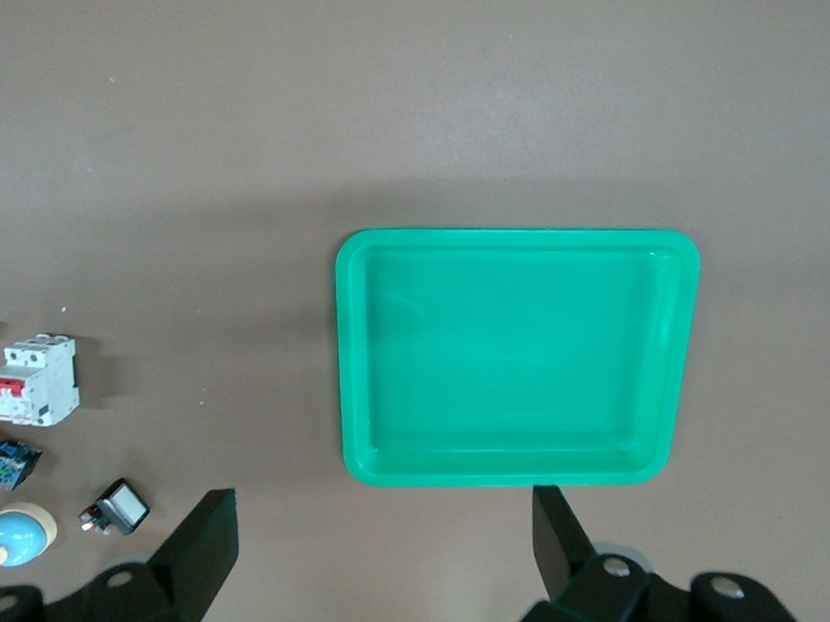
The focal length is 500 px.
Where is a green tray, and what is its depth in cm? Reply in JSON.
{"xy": [511, 357], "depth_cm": 50.4}
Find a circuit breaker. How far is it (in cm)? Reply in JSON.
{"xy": [39, 391], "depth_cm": 45.5}
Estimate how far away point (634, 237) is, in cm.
44.5
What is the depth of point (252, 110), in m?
0.435
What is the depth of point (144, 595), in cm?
9.7
